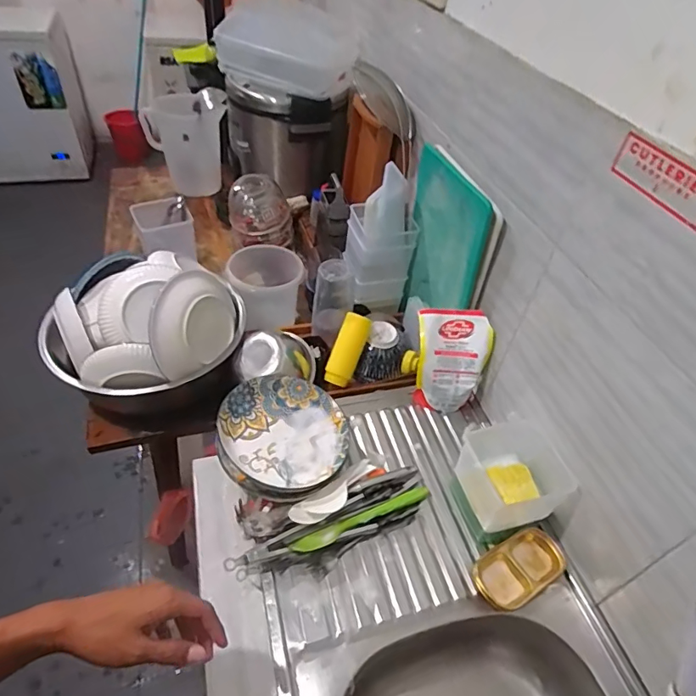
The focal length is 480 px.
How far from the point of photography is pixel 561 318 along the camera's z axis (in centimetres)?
76.1

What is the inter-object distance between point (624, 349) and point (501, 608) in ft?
1.39

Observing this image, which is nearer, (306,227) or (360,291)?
(360,291)

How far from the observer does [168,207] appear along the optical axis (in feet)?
4.05

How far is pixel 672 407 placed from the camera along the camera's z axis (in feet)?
2.04

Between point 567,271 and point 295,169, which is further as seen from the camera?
point 295,169

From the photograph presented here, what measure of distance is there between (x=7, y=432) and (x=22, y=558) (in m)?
0.55

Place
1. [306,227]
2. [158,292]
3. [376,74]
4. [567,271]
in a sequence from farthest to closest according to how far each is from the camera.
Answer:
1. [306,227]
2. [376,74]
3. [158,292]
4. [567,271]

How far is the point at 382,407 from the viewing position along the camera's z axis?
0.99 m

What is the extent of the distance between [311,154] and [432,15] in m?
0.48

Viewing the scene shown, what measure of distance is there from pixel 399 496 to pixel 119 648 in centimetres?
48.4

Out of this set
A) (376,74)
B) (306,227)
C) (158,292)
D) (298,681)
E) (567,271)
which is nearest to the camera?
(298,681)

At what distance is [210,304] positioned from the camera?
3.006ft

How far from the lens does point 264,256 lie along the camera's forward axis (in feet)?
4.39

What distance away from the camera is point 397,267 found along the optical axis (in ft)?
3.67

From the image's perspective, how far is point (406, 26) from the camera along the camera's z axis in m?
1.33

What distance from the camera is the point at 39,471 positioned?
163.2 cm

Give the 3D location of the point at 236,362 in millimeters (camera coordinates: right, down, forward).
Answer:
(-218, 27, 940)

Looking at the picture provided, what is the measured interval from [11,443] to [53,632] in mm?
1621

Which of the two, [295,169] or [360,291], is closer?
[360,291]

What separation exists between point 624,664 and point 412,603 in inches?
12.09

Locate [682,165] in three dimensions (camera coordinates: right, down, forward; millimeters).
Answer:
(368, -200, 529)

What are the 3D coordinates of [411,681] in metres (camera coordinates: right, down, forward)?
(0.096, 0.506, 0.730)
